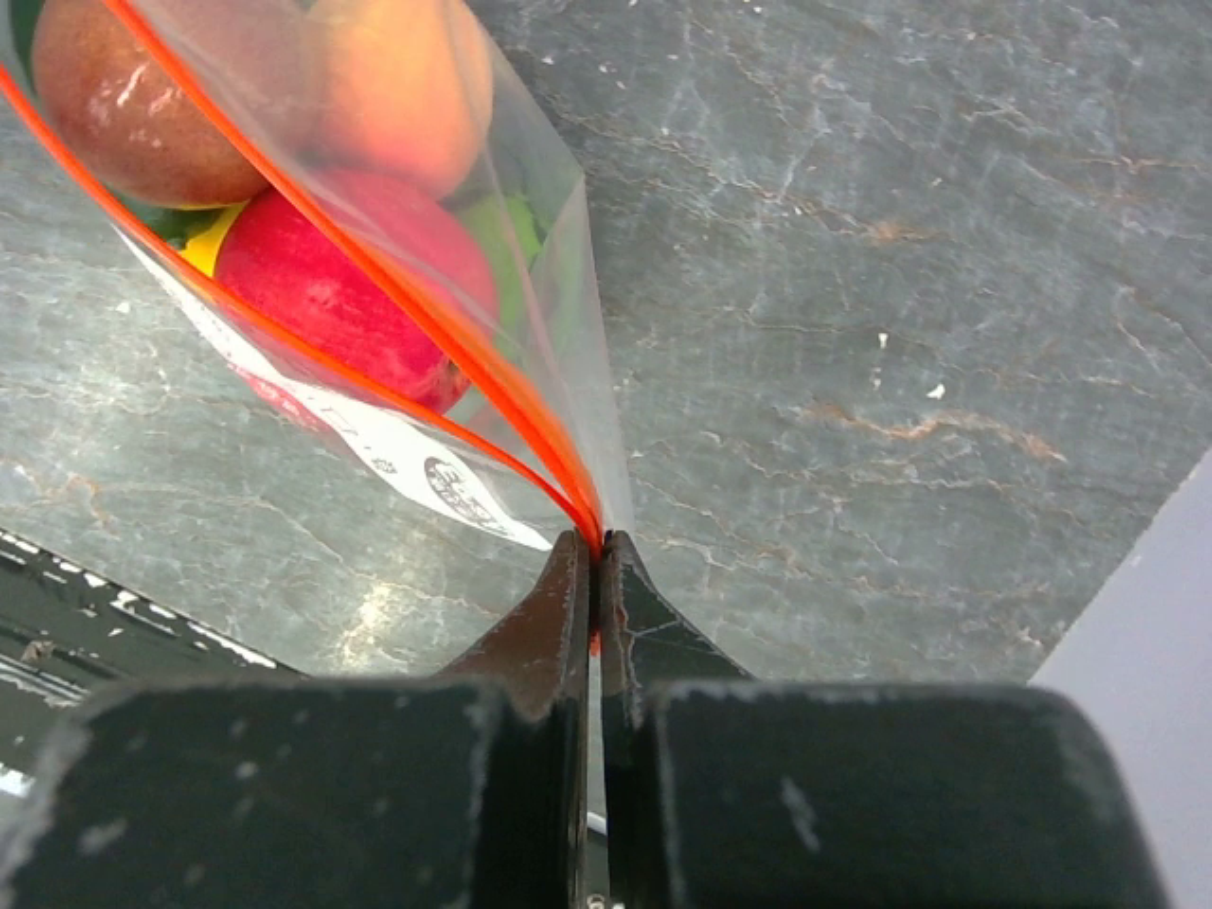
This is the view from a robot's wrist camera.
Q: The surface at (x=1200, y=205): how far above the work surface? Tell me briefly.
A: It's 0.0 centimeters up.
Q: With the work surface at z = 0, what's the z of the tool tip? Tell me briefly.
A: The tips are 23.7 centimeters up.
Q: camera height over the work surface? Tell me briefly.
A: It's 37.6 centimeters up.
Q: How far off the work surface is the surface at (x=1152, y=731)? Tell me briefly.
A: It's 5.5 centimeters up.
